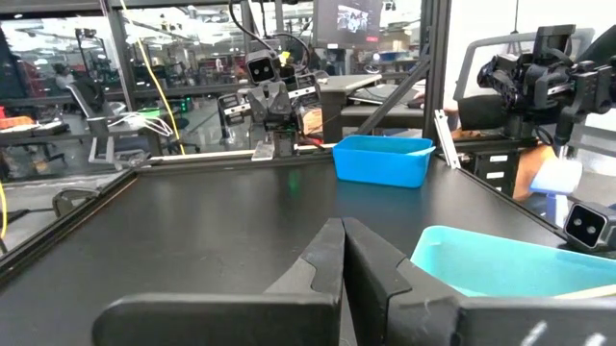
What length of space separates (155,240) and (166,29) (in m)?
3.562

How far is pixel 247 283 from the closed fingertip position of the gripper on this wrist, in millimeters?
281

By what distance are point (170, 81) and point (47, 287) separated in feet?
11.539

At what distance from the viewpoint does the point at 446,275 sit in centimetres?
32.9

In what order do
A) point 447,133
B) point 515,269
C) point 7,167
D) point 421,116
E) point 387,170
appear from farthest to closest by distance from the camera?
1. point 7,167
2. point 421,116
3. point 447,133
4. point 387,170
5. point 515,269

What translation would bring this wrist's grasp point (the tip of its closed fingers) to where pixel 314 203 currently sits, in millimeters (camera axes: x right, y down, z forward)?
(-4, 28, 435)

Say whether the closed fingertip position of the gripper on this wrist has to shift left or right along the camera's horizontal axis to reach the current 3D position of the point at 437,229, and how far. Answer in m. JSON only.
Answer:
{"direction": "right", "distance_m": 0.121}

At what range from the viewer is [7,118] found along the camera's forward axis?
214.2cm

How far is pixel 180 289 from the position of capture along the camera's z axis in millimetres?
352

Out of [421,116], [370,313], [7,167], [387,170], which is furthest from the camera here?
[7,167]

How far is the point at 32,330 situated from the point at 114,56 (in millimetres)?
3779

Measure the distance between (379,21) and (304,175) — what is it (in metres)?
1.042

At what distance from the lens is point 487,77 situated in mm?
960

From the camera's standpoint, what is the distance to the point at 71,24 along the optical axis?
316.3cm

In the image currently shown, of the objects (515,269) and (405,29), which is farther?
(405,29)

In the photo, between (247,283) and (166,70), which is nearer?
(247,283)

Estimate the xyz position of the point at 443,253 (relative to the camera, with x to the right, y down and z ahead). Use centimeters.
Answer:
(13.8, 8.0, 32.3)

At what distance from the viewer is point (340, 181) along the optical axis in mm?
634

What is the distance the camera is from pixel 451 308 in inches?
1.48

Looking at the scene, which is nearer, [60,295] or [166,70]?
[60,295]

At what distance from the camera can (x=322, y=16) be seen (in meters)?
1.000

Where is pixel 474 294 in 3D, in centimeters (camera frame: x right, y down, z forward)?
(16.7, 12.1, 31.6)

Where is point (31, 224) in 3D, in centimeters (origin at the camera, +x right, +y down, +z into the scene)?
(-230.7, 39.9, 254.5)

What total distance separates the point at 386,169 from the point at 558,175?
0.627 metres

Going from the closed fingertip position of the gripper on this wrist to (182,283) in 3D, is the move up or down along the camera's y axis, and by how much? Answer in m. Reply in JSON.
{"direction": "down", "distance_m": 0.106}

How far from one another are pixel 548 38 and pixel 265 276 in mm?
730

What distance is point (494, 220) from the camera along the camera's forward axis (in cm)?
45.6
